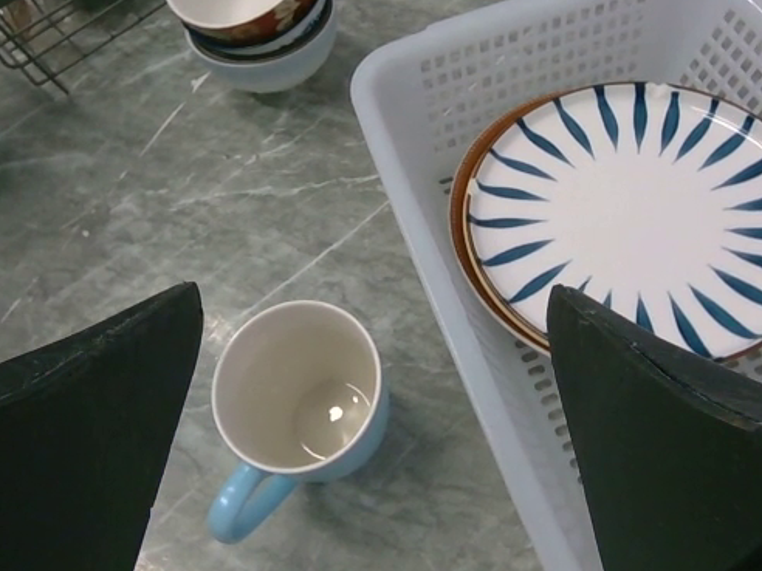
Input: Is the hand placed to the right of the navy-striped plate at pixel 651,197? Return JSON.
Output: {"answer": false}
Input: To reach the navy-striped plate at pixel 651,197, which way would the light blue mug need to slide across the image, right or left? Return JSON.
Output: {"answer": "right"}
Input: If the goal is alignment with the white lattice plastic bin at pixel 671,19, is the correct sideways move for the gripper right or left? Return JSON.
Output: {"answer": "right"}
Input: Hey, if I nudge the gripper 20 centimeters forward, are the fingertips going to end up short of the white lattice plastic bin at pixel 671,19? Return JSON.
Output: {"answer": true}
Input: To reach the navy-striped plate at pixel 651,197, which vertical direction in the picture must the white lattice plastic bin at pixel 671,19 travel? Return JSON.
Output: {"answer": "down"}
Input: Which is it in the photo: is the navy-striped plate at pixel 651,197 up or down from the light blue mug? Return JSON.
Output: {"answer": "up"}
